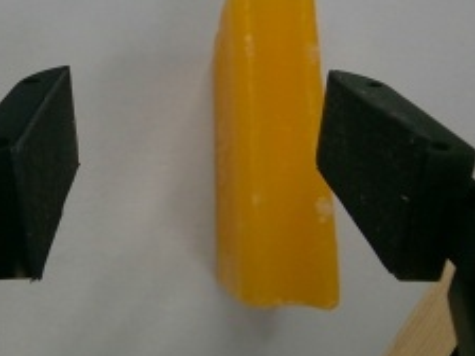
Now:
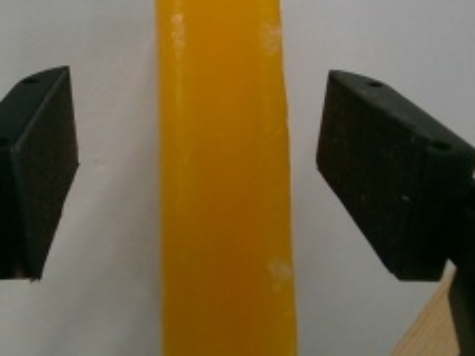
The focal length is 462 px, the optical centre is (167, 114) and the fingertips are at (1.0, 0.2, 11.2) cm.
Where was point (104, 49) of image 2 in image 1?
[167, 76]
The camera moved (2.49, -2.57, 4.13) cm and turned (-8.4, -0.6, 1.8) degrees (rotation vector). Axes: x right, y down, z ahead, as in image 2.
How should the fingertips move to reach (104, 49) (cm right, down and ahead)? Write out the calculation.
Match in image 1: (167, 76)
Lens distortion: small
Corrected for the turn = (167, 76) rotated by (8.4, 0.6, -1.8) degrees = (170, 6)
Shift in x = 170 - 104 = 66 px
Pixels from centre = 170 - 167 = 3 px
Depth = (focal length * move right - pixels from centre * move ahead) / shift = (462 * 2.49 - 3 * 4.13) / 66 = (1150.38 - 12.39) / 66 = 1137.99 / 66 = 17.2 cm
Right of the camera = (x - centre x) * depth / focal length = (104 - 167) * 17.2 / 462 = -2.3 cm
Down from the camera = (y - centre y) * depth / focal length = (49 - 114) * 17.2 / 462 = -2.4 cm
From the fingertips = (right, down, depth) - fingertips = (-2.3, -2.4, 17.2) - (1.0, 0.2, 11.2) = (-3.3, -2.6, 6.0) cm
Would closing now pinch that exact spot? no
